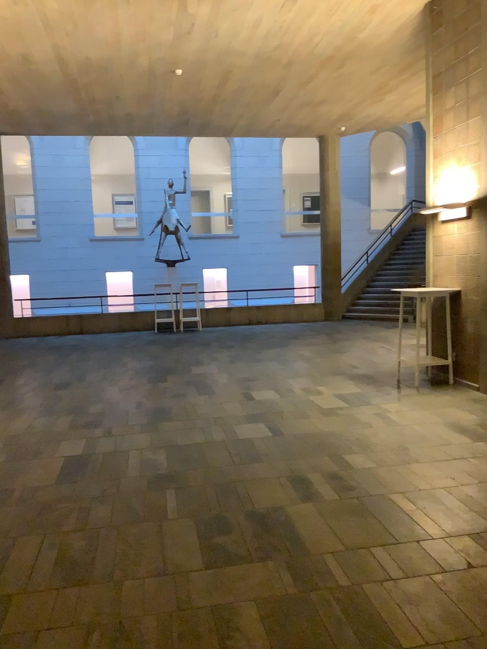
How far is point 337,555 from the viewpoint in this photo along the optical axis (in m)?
2.81

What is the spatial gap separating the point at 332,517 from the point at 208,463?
1.23 m

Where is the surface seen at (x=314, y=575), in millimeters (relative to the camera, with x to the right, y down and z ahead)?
(353, 1265, 2645)

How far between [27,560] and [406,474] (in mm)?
2503

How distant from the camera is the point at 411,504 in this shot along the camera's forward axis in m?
3.37

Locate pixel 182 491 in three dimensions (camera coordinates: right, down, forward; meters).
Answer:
(-0.41, 1.18, 3.67)

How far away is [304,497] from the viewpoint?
353 centimetres

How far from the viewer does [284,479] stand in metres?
3.84

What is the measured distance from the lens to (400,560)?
2750 millimetres

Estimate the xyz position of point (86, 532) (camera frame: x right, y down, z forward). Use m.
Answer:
(-0.91, 1.25, 3.14)

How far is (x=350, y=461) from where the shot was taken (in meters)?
4.12

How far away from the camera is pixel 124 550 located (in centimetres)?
293

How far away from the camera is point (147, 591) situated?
2570 mm

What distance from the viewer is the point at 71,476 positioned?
396 centimetres
